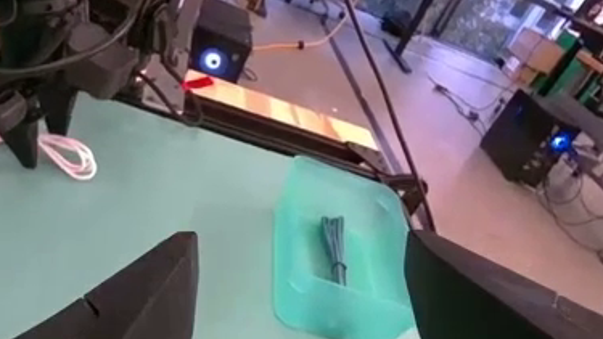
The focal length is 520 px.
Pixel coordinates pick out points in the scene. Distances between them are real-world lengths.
distance between the spot at pixel (x=460, y=281) and the spot at pixel (x=307, y=134): 0.650 m.
depth of the spot at pixel (x=571, y=235): 3.110 m.
measured depth of the spot at pixel (x=50, y=74): 0.411 m.
farther one between the spot at pixel (x=460, y=281) and the spot at pixel (x=307, y=134): The spot at pixel (x=307, y=134).
the spot at pixel (x=364, y=105) range from camera: 3.105 m.
camera depth of the spot at pixel (x=402, y=309): 0.439 m.
the spot at pixel (x=307, y=249) depth value: 0.537 m.
the spot at pixel (x=307, y=249) / the spot at pixel (x=364, y=105) distance: 2.632 m.
